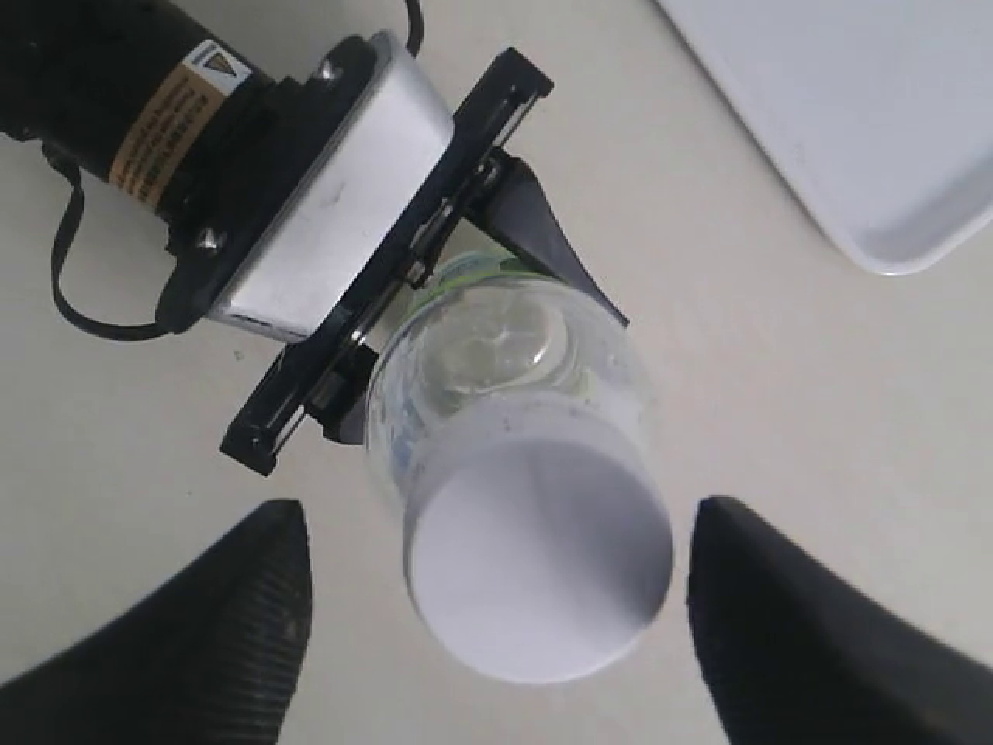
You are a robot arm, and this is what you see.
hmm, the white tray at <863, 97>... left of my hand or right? right
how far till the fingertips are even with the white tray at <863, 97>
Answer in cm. 27.0
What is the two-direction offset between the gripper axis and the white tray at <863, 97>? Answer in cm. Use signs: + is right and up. (17.2, 5.5)
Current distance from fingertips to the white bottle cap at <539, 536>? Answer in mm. 12
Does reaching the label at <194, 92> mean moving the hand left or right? left
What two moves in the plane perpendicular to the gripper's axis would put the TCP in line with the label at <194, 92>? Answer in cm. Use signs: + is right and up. (-8.9, 6.3)
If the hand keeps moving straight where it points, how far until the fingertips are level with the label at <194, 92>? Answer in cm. 14.0
